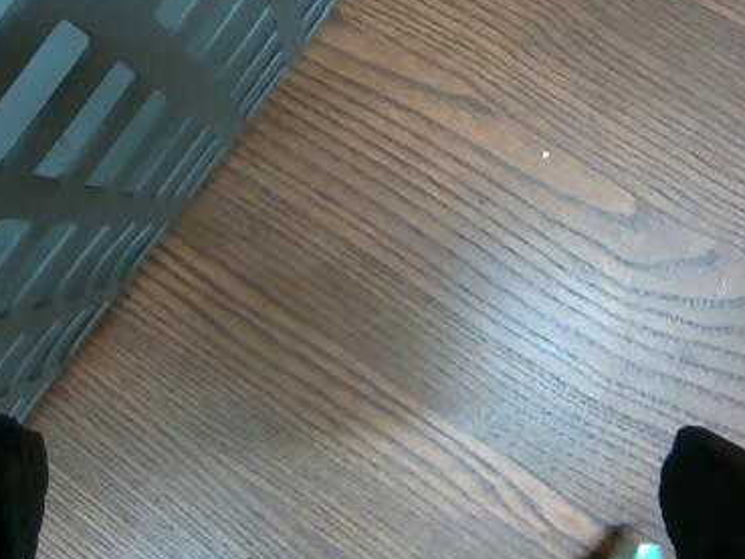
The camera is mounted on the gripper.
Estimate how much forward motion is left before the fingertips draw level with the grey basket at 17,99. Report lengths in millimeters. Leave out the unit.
43
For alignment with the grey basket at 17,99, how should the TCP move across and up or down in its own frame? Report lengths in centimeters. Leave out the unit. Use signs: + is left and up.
[+5.8, +4.1]
